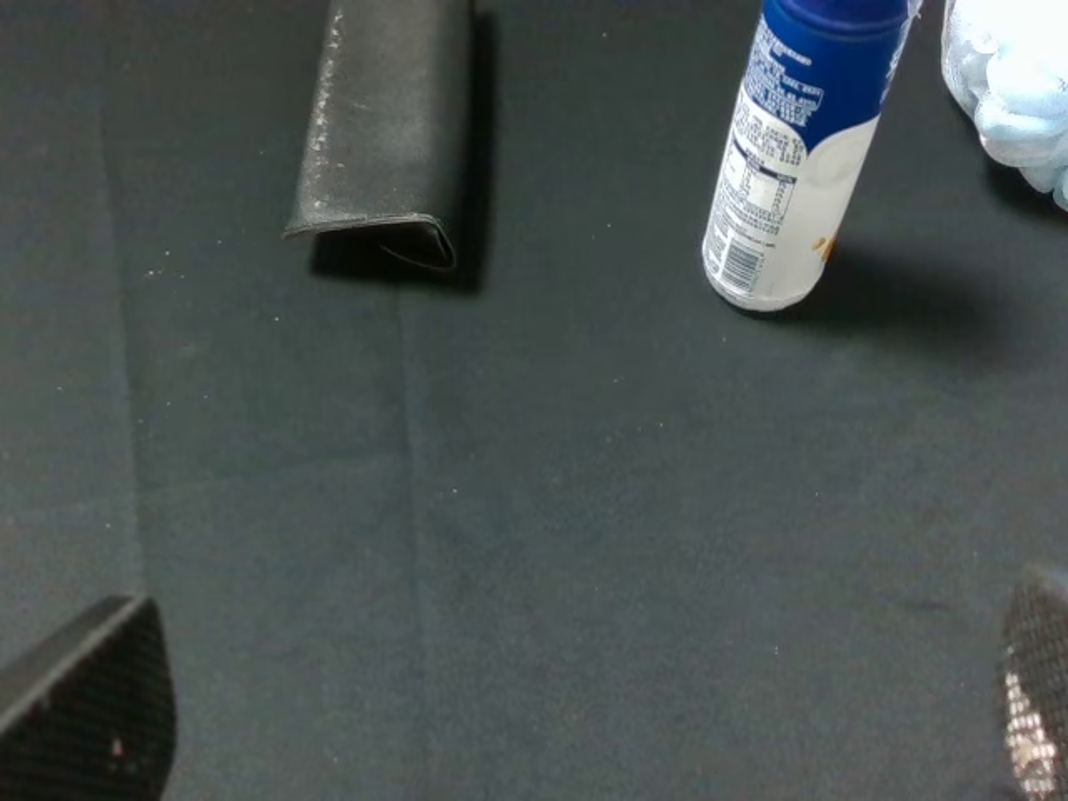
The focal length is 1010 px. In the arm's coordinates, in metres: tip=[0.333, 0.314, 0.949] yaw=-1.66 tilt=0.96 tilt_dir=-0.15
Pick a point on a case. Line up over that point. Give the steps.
Case: pixel (384, 125)
Where the gripper would land: below the image
Error right in the image: about -0.053 m
Error up in the image: about 0.289 m
Image right, in the arm's axes = (cos(yaw), sin(yaw)) = (cos(-1.66), sin(-1.66)) = (-0.089, -0.996)
Image up, in the arm's axes = (-sin(yaw), cos(yaw)) = (0.996, -0.089)
Move = error right * image right + error up * image up = -0.053 * (-0.089, -0.996) + 0.289 * (0.996, -0.089) = (0.293, 0.027) m
Target = tip + move = (0.333, 0.314) + (0.293, 0.027) = (0.626, 0.341) m
Length of the move = sqrt(0.293^2 + 0.027^2) = 0.294 m
Already lined up (within 0.02 m)? 0.294 >= 0.02, so no
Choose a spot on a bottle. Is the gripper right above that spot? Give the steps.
Bottle: pixel (793, 159)
Where the gripper would land: below the image
Error right in the image: about 0.096 m
Error up in the image: about 0.216 m
Image right, in the arm's axes = (cos(yaw), sin(yaw)) = (cos(-1.66), sin(-1.66)) = (-0.089, -0.996)
Image up, in the arm's axes = (-sin(yaw), cos(yaw)) = (0.996, -0.089)
Move = error right * image right + error up * image up = 0.096 * (-0.089, -0.996) + 0.216 * (0.996, -0.089) = (0.207, -0.115) m
Target = tip + move = (0.333, 0.314) + (0.207, -0.115) = (0.540, 0.199) m
Length of the move = sqrt(0.207^2 + (-0.115)^2) = 0.237 m
Lined up (within 0.02 m)? 0.237 >= 0.02, so no
